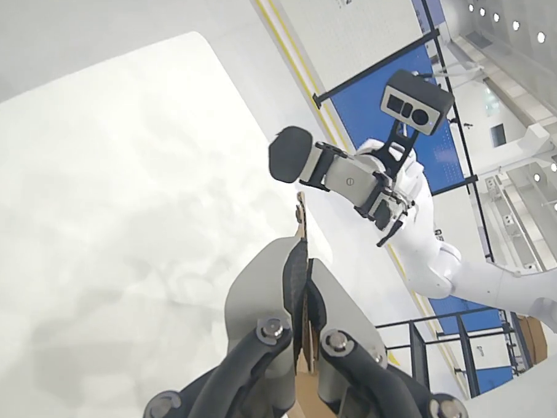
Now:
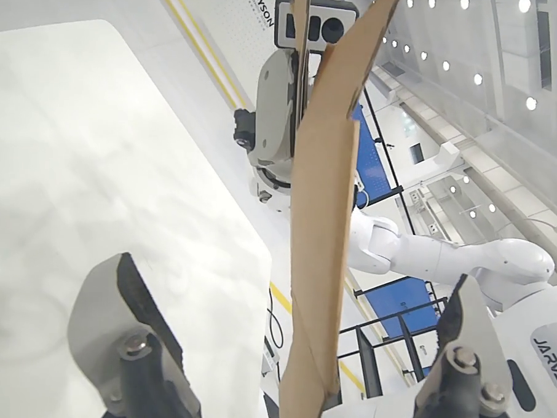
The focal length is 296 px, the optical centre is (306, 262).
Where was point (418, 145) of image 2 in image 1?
[500, 126]
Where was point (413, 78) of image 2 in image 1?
[501, 50]
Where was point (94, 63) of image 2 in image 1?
[185, 79]
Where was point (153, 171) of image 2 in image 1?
[233, 179]
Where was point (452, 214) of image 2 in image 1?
[533, 205]
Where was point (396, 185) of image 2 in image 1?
[469, 173]
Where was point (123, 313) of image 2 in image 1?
moved
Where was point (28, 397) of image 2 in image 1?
[135, 384]
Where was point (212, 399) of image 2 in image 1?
hidden
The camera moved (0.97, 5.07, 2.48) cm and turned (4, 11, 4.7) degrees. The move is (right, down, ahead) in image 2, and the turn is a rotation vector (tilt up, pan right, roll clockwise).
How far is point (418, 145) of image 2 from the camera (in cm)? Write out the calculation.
In image 1: (500, 126)
Lens distortion: too large to triangulate
Depth by eye ≈ 604.2 cm
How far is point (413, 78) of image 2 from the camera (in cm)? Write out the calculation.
In image 1: (501, 50)
Lens distortion: too large to triangulate
Depth by eye ≈ 623.0 cm
